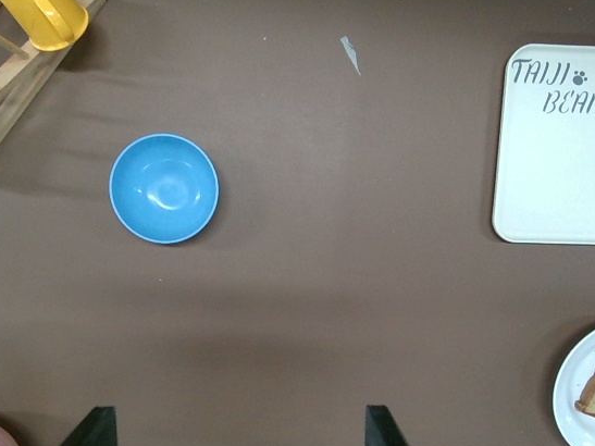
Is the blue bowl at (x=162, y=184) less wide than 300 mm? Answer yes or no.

yes

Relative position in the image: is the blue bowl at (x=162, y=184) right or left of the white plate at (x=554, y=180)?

left

